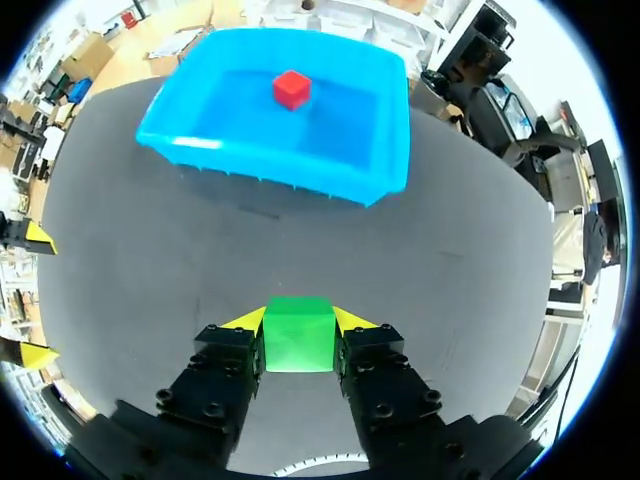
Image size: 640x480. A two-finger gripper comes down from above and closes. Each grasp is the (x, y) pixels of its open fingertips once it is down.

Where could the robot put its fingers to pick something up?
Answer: [[259, 91], [324, 106]]

